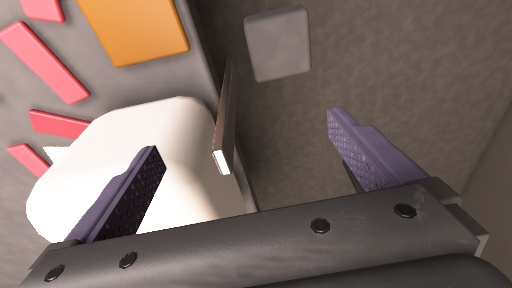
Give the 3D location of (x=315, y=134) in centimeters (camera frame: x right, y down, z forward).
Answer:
(35.8, -5.7, 139.7)

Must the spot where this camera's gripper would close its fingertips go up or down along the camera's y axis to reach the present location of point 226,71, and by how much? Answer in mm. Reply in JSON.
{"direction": "up", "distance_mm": 83}

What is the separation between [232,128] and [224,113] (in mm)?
16

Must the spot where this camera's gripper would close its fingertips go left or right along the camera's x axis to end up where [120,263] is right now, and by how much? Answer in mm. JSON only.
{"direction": "left", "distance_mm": 26}

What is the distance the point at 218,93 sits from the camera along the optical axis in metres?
0.436

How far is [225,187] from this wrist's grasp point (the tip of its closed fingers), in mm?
263

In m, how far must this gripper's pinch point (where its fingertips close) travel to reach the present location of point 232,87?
0.116

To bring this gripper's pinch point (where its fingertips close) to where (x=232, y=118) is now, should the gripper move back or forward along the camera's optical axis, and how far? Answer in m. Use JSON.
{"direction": "forward", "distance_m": 0.063}

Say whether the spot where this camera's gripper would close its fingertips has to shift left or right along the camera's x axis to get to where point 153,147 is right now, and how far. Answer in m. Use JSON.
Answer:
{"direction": "left", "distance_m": 0.056}

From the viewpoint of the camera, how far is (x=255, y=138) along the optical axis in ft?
4.583

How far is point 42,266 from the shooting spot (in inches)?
2.55

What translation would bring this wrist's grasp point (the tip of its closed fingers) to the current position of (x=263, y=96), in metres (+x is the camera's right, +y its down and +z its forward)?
(0.048, -0.248, 1.073)

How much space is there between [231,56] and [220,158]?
0.198 metres

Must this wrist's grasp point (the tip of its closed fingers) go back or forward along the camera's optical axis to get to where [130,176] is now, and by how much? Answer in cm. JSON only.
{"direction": "back", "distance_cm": 3.0}

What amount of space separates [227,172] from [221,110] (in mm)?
59

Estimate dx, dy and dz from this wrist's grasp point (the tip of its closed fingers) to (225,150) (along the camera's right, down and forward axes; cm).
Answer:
(-1.3, 0.7, 1.1)

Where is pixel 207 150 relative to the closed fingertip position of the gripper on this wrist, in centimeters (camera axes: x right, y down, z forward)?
(-6.2, 1.2, 18.5)

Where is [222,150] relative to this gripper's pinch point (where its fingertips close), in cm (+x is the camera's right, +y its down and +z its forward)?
(-1.5, 0.7, 0.9)

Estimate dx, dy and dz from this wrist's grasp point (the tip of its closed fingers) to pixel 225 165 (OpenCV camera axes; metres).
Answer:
(-0.013, 0.018, 0.016)

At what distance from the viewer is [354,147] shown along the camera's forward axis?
0.108m
